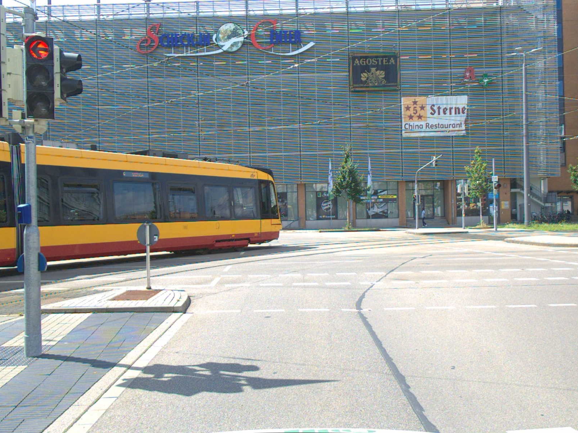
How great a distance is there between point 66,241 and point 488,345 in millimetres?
13007

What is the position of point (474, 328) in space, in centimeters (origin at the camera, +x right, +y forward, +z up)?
(241, 756, -140)

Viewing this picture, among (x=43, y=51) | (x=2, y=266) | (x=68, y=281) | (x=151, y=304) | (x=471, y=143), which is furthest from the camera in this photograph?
(x=471, y=143)

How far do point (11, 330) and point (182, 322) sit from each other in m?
2.17

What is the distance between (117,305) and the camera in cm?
894

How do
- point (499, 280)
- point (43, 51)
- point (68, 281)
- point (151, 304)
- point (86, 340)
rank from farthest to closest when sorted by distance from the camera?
1. point (68, 281)
2. point (499, 280)
3. point (151, 304)
4. point (86, 340)
5. point (43, 51)

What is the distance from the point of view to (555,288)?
11.1 m

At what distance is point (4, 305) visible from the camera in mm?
9886

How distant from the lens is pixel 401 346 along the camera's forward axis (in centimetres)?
664

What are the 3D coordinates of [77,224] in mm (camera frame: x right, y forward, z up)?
(-6041, 16792, -223)

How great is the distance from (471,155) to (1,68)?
60.1m

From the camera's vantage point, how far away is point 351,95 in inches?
2426

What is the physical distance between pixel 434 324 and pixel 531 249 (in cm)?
1424

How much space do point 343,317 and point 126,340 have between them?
3.10 m

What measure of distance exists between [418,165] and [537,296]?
52373 mm

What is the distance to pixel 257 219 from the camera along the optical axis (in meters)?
23.7

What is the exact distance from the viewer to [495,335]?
719 centimetres

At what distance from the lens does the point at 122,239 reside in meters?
18.0

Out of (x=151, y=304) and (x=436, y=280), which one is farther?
(x=436, y=280)

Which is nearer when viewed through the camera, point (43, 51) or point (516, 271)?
point (43, 51)

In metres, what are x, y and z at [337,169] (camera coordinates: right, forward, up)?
(5.15, 61.66, 4.71)

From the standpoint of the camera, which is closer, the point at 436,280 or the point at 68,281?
the point at 436,280

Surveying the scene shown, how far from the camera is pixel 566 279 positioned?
1235cm
